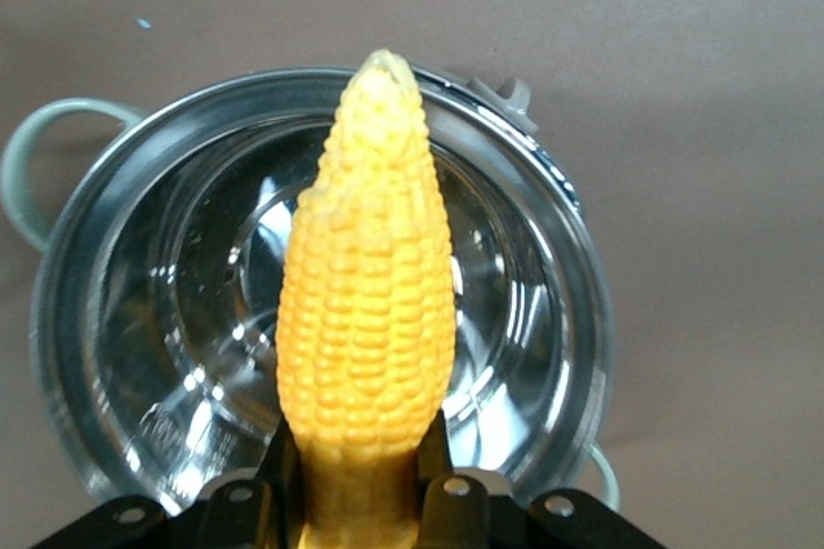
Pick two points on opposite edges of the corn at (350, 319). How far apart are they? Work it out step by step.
Physical size ≈ 4.1 cm
Edges: (279, 319), (454, 319)
Size in pixels = 454 - 279 = 175 px
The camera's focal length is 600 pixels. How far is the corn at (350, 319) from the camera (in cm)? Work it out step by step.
Distance = focal length * physical size / size in pixels = 600 * 4.1 / 175 = 14.1 cm
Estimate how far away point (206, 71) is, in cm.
34.8
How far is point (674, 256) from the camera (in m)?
0.369
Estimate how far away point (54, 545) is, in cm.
10.0
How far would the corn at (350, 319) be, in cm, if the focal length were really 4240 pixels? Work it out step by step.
Distance = focal length * physical size / size in pixels = 4240 * 4.1 / 175 = 99.3 cm
